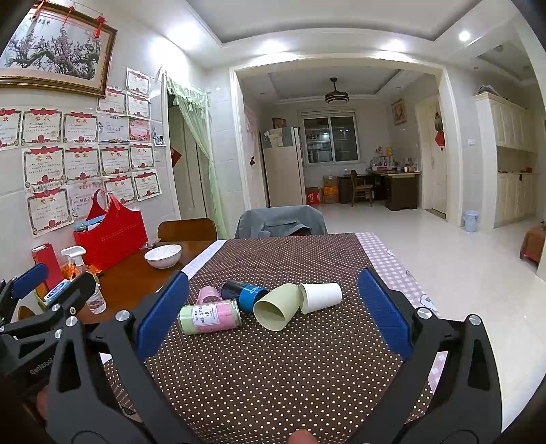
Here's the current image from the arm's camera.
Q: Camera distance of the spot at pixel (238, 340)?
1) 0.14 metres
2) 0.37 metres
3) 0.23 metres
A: 2
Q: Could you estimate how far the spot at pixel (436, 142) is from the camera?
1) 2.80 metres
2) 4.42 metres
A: 1
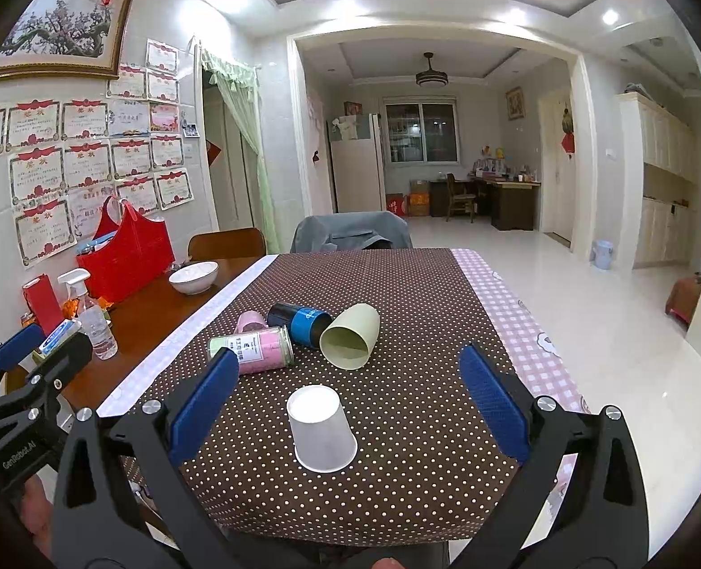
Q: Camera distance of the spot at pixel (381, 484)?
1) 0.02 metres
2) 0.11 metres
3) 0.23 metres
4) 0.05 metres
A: 3
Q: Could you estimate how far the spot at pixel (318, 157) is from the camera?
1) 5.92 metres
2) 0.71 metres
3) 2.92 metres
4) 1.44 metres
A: 3
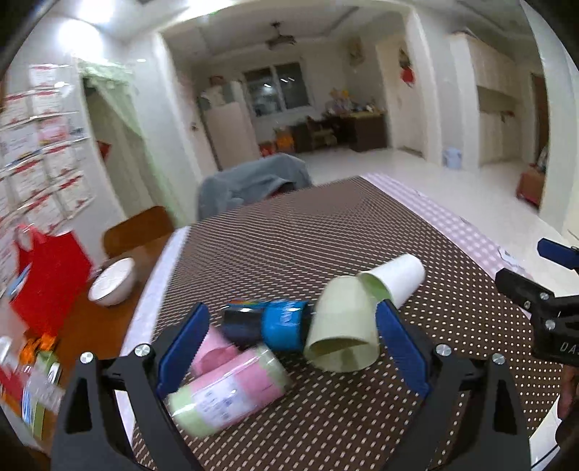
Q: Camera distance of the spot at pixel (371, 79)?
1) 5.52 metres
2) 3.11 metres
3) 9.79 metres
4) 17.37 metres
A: 2
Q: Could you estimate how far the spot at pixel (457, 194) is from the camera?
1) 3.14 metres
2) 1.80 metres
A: 2
